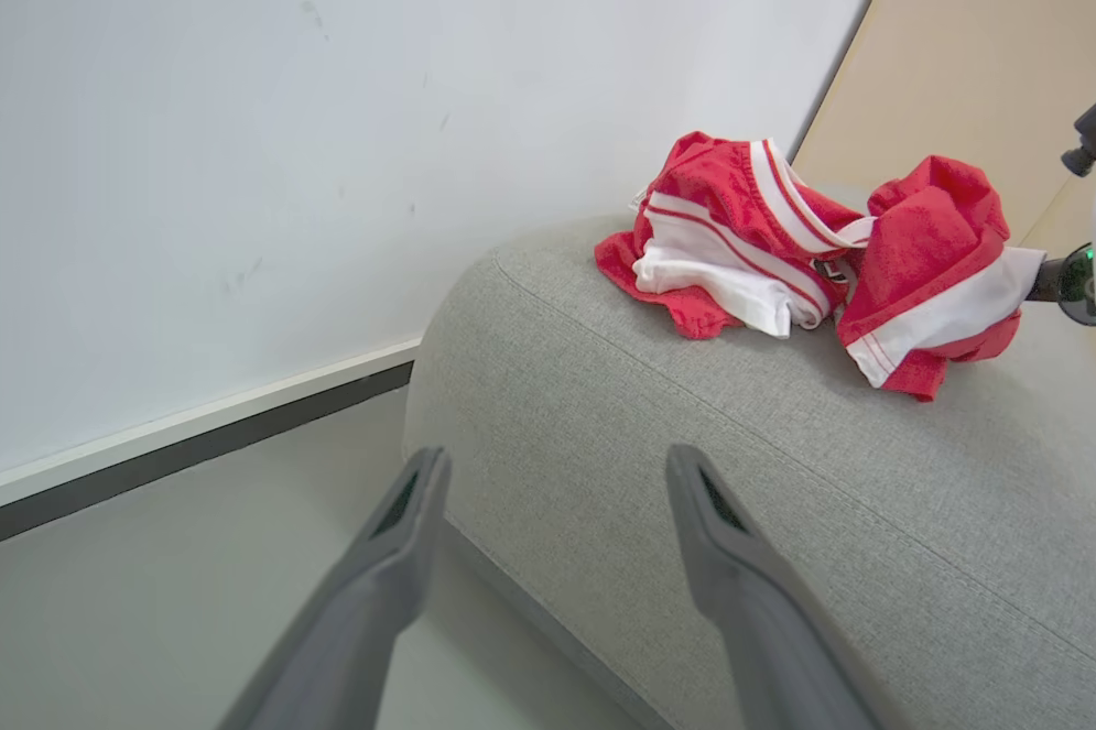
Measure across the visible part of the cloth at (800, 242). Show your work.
Actual span ≈ 23.0 cm
Opposite edges: (642, 200), (1020, 302)
Apparent span = √((1020 − 642)² + (302 − 200)²) = 392 px
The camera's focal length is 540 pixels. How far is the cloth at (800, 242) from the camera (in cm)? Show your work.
Distance = focal length × actual span / apparent span = 540 × 23.0 / 392 = 31.7 cm
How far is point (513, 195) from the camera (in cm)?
71.9
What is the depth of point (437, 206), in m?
0.63
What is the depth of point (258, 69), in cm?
40.7
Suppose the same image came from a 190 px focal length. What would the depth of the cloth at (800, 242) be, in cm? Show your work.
Distance = focal length × actual span / apparent span = 190 × 23.0 / 392 = 11.1 cm
